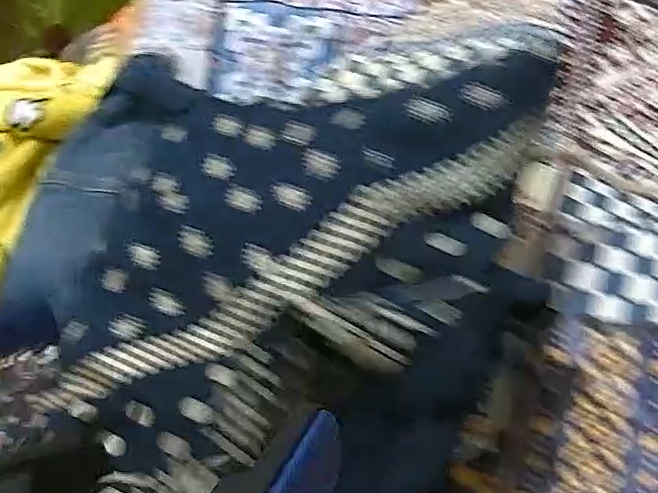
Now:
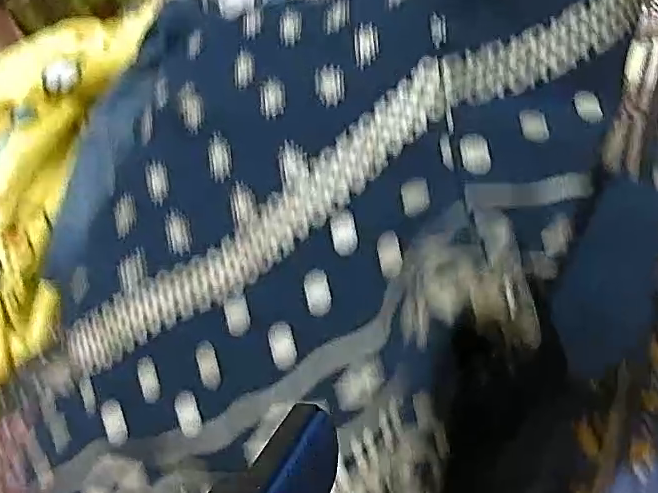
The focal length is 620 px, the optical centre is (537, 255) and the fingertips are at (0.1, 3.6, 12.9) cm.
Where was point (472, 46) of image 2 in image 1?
[401, 173]
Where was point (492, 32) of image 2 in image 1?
[419, 160]
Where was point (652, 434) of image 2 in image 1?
[530, 485]
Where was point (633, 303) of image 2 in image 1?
[520, 382]
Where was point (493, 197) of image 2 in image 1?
[417, 294]
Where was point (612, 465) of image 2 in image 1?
out of view
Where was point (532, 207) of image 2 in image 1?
[446, 301]
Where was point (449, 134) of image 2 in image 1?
[382, 250]
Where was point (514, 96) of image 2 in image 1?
[433, 217]
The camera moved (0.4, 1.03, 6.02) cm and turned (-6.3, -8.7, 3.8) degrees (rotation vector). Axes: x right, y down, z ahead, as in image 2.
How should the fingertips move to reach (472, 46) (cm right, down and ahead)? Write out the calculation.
Match in image 1: (401, 173)
Lens distortion: too large to triangulate
Depth ≈ 18.5 cm
Right of the camera ≈ -2.0 cm
Down from the camera ≈ -6.5 cm
Offset = (right, down, depth) - fingertips = (-2.0, -6.5, 18.5) - (0.1, 3.6, 12.9) = (-2.1, -10.1, 5.6) cm
Between the fingers? no
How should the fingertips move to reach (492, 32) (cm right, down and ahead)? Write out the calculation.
Match in image 1: (419, 160)
Lens distortion: too large to triangulate
Depth ≈ 18.5 cm
Right of the camera ≈ -1.4 cm
Down from the camera ≈ -7.0 cm
Offset = (right, down, depth) - fingertips = (-1.4, -7.0, 18.5) - (0.1, 3.6, 12.9) = (-1.5, -10.6, 5.6) cm
Between the fingers? no
